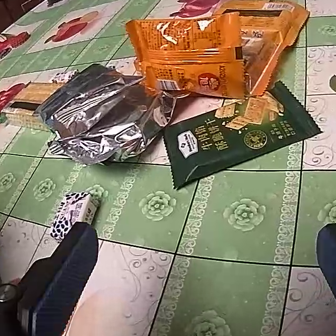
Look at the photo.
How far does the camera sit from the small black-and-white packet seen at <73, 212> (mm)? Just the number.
178

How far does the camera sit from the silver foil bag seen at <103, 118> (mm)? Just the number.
204

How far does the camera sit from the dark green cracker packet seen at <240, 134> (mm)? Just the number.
199

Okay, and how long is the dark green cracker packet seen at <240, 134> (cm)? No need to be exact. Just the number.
9

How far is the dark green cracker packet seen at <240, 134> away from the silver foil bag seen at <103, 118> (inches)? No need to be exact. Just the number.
3

